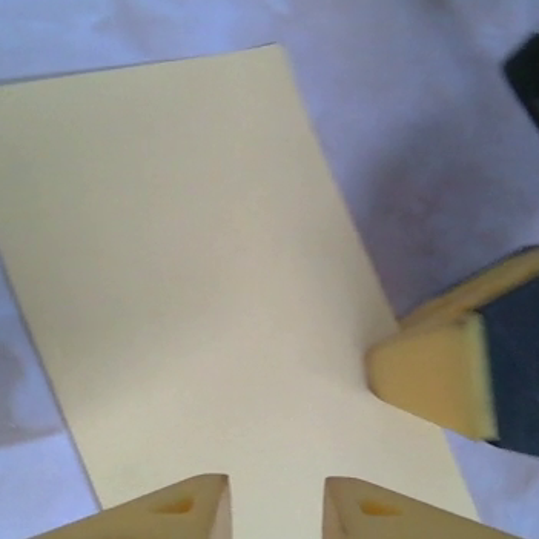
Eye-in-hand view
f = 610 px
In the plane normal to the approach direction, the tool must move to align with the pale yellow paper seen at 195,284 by 22 mm left and 2 mm up.
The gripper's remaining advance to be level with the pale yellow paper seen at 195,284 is 74 mm.
